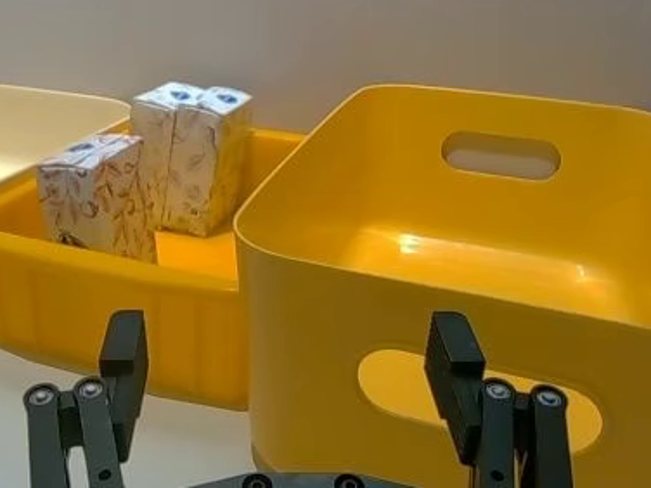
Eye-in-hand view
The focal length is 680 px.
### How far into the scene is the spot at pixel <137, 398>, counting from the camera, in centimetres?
From the lens, the spot at pixel <137, 398> is about 15.3 centimetres away.

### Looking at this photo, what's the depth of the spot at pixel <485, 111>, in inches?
The camera sees the spot at pixel <485, 111> at a depth of 19.2 inches.

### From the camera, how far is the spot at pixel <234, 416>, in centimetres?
Seen from the camera, the spot at pixel <234, 416> lies at a depth of 34.0 centimetres.

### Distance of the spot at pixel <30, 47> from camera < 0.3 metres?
no

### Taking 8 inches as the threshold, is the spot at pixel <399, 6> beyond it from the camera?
yes

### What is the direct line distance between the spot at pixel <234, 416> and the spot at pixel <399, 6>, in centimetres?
Between the spot at pixel <234, 416> and the spot at pixel <399, 6>, the distance is 30.3 centimetres.

